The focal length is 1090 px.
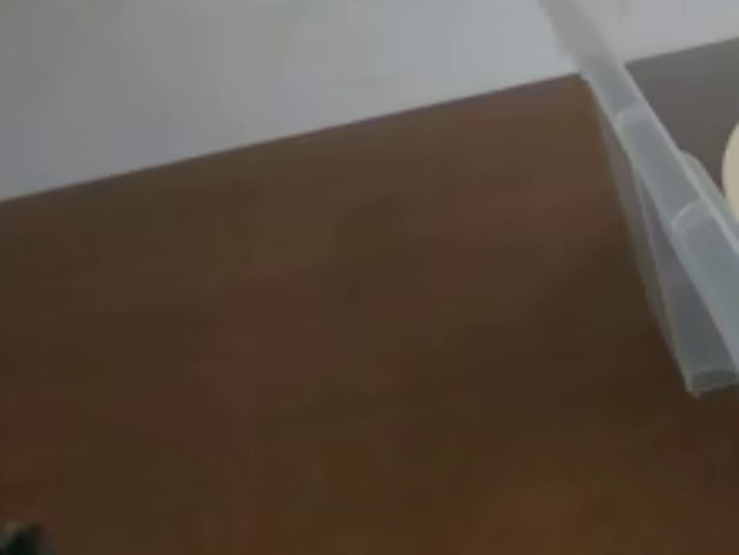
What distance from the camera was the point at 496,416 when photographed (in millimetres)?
383

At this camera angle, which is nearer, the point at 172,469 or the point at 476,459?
the point at 476,459

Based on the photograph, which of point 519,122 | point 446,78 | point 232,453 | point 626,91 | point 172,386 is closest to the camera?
point 626,91

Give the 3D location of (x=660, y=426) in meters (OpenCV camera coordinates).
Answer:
(0.096, 0.050, 0.353)

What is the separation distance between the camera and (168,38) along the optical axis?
2.017 ft

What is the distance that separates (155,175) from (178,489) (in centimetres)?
27.3

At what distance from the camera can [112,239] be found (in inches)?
22.98

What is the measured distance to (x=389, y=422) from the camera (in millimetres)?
397

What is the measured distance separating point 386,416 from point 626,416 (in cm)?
8.8

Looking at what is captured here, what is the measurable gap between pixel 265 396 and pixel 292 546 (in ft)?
0.273

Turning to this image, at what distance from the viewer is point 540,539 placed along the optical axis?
33.1 centimetres

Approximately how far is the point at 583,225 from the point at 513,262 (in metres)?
0.037

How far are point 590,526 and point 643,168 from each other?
0.445 ft

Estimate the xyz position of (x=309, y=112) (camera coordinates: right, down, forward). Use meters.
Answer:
(-0.032, -0.095, 0.635)

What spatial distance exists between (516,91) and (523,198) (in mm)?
127

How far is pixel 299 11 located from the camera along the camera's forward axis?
606 mm

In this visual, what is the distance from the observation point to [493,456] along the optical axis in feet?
1.206

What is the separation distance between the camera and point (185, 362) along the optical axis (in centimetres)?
46.9

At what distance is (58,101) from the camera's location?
63.6 centimetres

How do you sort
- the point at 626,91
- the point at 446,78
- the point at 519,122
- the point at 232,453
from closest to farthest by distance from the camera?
1. the point at 626,91
2. the point at 232,453
3. the point at 519,122
4. the point at 446,78

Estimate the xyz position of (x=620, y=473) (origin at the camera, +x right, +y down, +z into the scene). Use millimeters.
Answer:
(80, 62, 342)

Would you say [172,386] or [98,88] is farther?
[98,88]

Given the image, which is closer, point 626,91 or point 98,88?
point 626,91
